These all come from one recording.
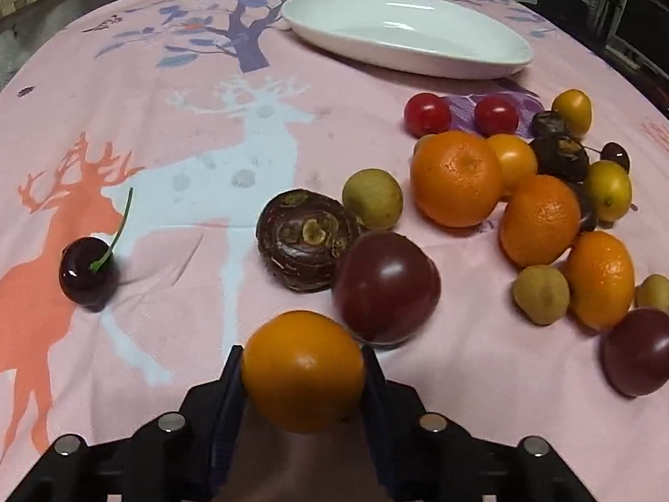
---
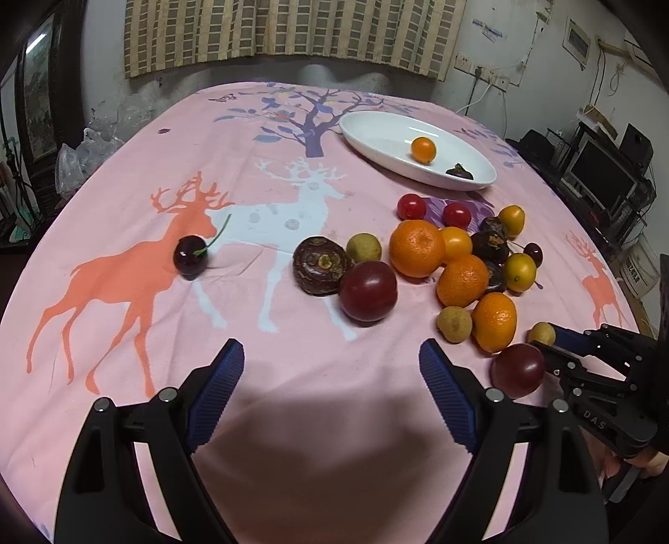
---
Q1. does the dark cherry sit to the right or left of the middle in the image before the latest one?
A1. left

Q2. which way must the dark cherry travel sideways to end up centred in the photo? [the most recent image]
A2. right

